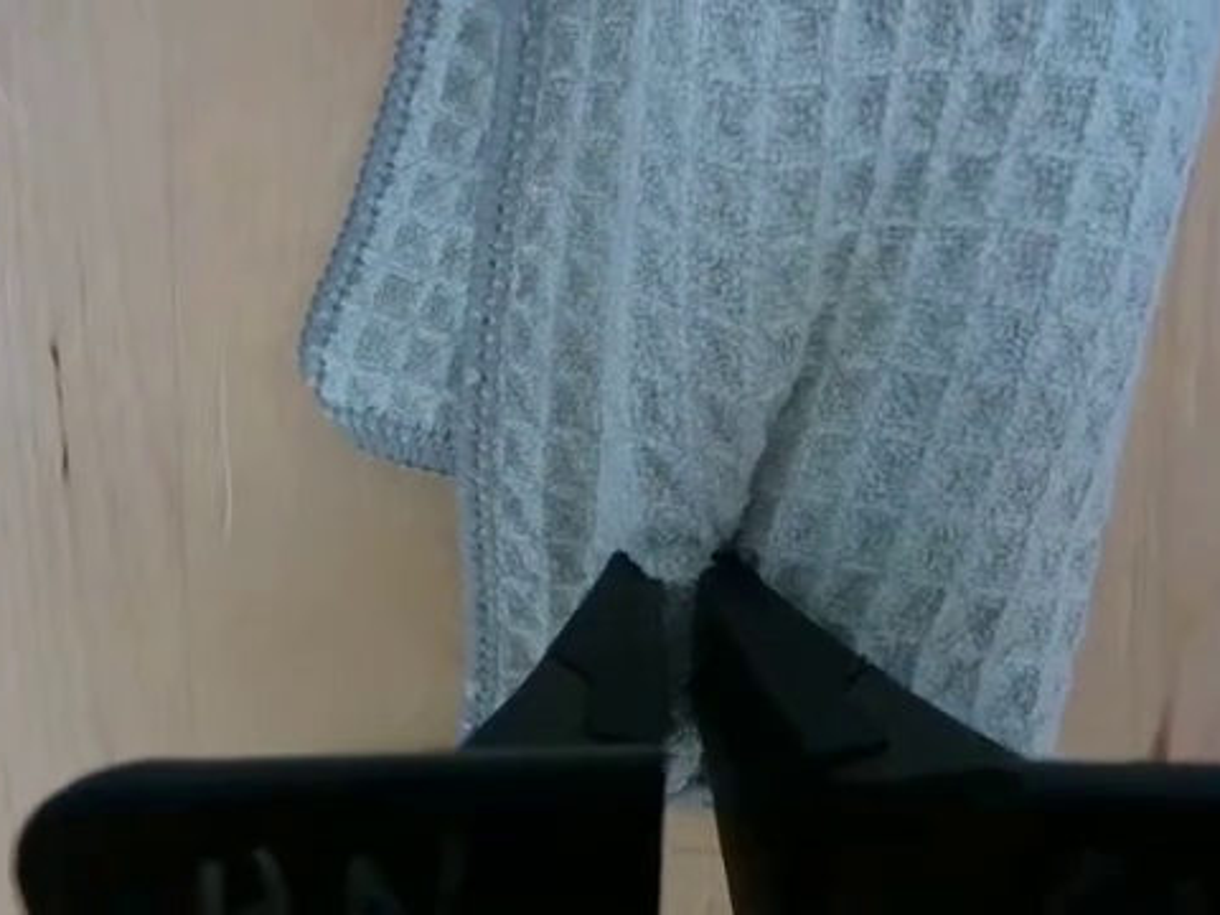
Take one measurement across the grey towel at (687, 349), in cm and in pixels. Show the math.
True size ≈ 10.5 cm
Endpoints: (311, 327), (1133, 376)
Apparent size = √((1133 - 311)² + (376 - 327)²) = 823 px
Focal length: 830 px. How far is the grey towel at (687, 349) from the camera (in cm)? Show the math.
Distance = focal length · true size / apparent size = 830 · 10.5 / 823 = 10.6 cm
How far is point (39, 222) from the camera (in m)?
0.12
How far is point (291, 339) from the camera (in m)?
0.12
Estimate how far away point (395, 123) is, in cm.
10.8
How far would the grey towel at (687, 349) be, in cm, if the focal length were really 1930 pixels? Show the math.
Distance = focal length · true size / apparent size = 1930 · 10.5 / 823 = 24.6 cm
